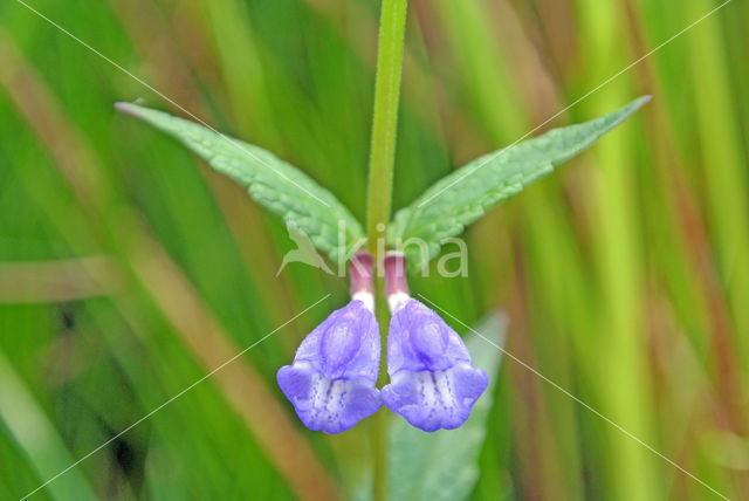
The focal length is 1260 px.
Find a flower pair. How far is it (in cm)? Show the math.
Location: (357, 356)
Endpoints: (284, 365), (486, 375)
Span in the image = √((486 - 284)² + (375 - 365)²) = 202 px
Actual span ≈ 1.7 cm
Distance = focal length × actual span / span in the image = 1260 × 1.7 / 202 = 10.6 cm
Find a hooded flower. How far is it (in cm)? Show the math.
Location: (336, 370)
Endpoints: (315, 429), (365, 282)
Span in the image = √((365 - 315)² + (429 - 282)²) = 155 px
Actual span ≈ 1.3 cm
Distance = focal length × actual span / span in the image = 1260 × 1.3 / 155 = 10.6 cm
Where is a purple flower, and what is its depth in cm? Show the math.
Location: (430, 370)
Endpoints: (405, 302), (449, 429)
Span in the image = √((449 - 405)² + (429 - 302)²) = 134 px
Actual span ≈ 1.1 cm
Distance = focal length × actual span / span in the image = 1260 × 1.1 / 134 = 10.3 cm
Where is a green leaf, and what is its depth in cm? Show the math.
Location: (490, 183)
Endpoints: (390, 244), (647, 96)
Span in the image = √((647 - 390)² + (244 - 96)²) = 297 px
Actual span ≈ 2.8 cm
Distance = focal length × actual span / span in the image = 1260 × 2.8 / 297 = 11.9 cm
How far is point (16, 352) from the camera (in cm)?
14.0
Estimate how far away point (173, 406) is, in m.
0.138
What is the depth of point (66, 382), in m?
0.144
